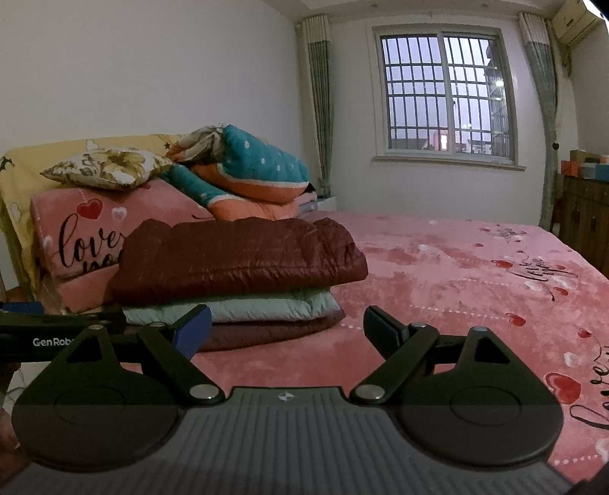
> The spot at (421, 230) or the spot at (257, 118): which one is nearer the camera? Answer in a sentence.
From the camera's viewpoint, the closer of the spot at (421, 230) and the spot at (257, 118) is the spot at (421, 230).
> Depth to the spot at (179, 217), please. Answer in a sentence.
In this image, the depth of the spot at (179, 217) is roughly 0.86 m.
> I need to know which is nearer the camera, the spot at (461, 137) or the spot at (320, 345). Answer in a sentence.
Of the spot at (461, 137) and the spot at (320, 345), the lower depth value goes to the spot at (320, 345).
